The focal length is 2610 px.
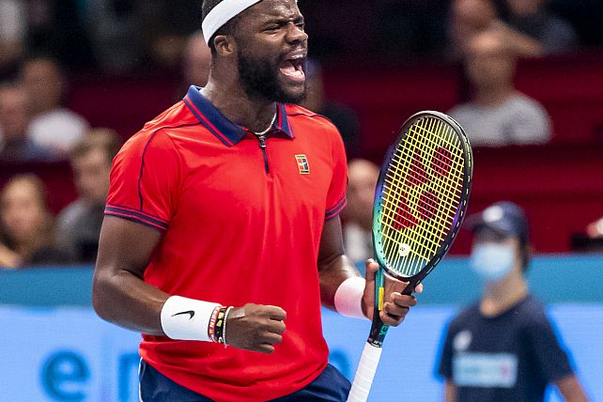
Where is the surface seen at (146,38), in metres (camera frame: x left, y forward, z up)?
(1.03, 17.39, 1.09)

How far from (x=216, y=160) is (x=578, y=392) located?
2884 mm

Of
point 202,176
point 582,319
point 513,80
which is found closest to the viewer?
point 202,176

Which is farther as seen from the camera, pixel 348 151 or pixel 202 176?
pixel 348 151

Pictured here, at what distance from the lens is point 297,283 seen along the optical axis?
6053mm

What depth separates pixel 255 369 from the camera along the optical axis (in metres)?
5.95

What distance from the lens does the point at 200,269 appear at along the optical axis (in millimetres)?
5964

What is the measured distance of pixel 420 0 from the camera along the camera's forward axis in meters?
16.0

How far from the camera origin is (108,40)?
17.8m

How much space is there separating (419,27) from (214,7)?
9.79 m

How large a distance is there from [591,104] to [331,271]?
7267 mm

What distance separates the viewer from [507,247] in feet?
29.5

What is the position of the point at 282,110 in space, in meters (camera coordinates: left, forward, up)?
(0.05, 6.27, 0.22)

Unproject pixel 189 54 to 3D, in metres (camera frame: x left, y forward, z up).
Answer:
(0.56, 13.06, 0.74)

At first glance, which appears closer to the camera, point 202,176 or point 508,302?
point 202,176

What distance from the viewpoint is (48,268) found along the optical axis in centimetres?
1023

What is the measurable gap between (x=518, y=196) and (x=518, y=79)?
2211 mm

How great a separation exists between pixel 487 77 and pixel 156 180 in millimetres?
7002

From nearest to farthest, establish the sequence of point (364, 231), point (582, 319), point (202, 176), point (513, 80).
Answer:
point (202, 176) → point (582, 319) → point (364, 231) → point (513, 80)

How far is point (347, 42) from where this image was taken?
16.8 metres

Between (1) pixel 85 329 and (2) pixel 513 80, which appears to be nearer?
(1) pixel 85 329

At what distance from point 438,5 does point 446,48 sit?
1.44ft

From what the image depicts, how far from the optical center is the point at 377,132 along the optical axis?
14543 mm
